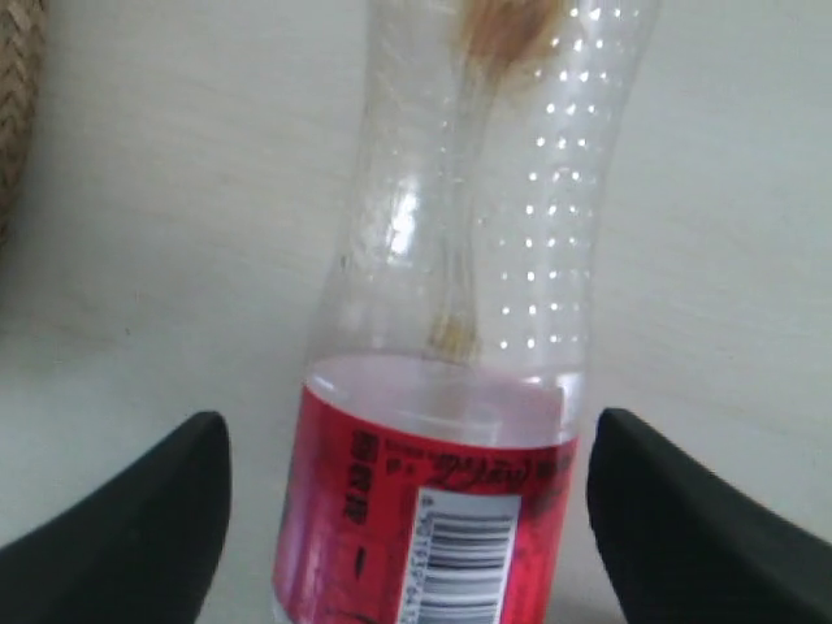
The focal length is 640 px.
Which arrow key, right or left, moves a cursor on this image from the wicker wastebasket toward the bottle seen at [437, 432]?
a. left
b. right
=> b. right
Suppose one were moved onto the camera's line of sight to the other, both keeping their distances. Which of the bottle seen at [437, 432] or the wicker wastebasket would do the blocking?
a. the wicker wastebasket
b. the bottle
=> b. the bottle
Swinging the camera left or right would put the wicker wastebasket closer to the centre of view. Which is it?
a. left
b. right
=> a. left
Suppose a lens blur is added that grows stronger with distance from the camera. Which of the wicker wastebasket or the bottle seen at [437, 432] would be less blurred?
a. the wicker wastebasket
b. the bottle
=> b. the bottle
